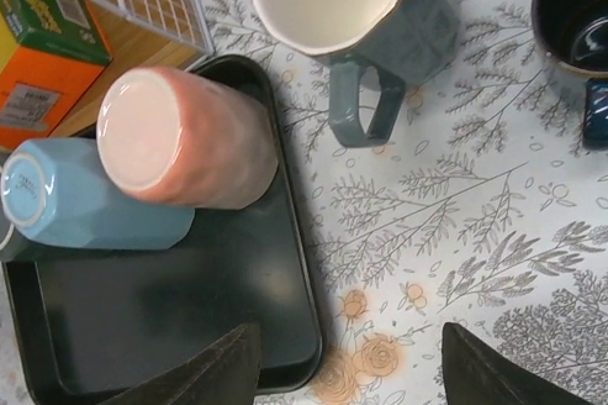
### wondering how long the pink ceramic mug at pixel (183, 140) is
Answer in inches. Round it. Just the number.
4

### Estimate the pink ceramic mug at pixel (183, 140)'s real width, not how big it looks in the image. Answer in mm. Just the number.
78

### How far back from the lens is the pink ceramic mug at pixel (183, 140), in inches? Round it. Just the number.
11

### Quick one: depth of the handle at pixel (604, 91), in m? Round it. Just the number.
0.20

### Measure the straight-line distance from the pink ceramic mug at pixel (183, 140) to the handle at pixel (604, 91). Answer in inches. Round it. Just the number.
9

